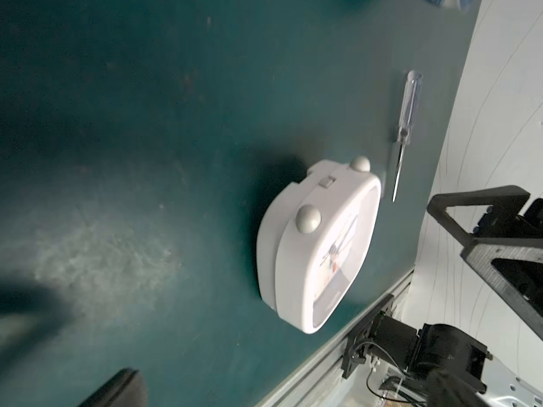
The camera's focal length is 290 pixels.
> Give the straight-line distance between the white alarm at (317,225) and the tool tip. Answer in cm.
7.3 cm, roughly.
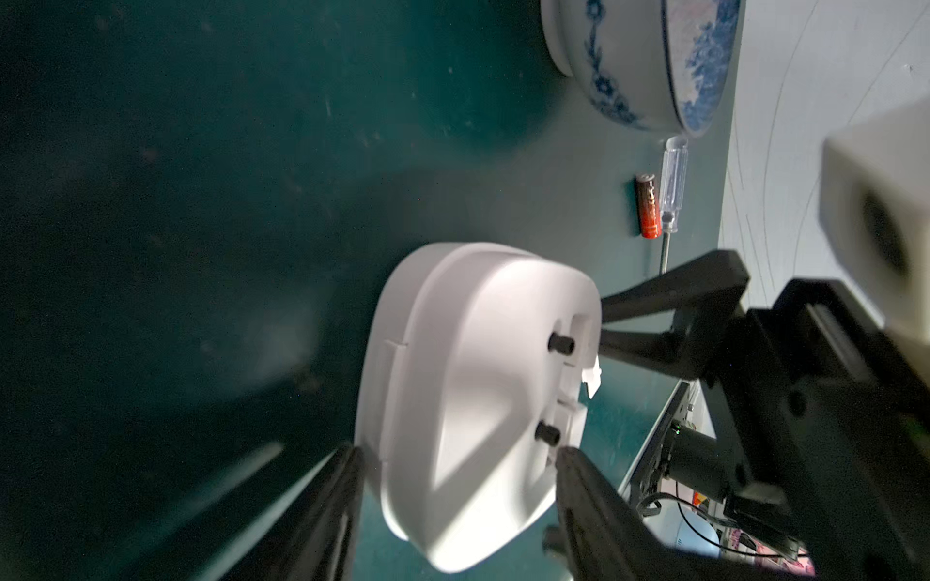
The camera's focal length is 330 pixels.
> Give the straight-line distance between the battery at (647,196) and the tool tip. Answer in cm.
22.6 cm, roughly.
